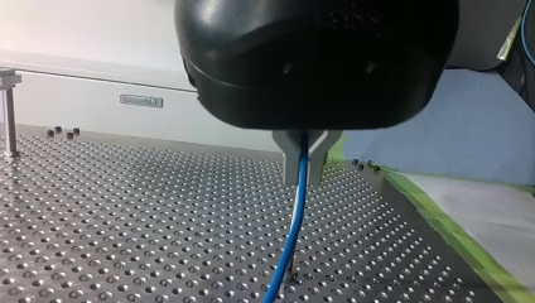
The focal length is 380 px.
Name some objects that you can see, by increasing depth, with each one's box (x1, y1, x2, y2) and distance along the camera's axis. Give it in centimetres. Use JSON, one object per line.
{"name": "small black screw", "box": [284, 271, 298, 282], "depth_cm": 33.1}
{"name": "metal post", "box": [0, 68, 21, 158], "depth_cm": 45.2}

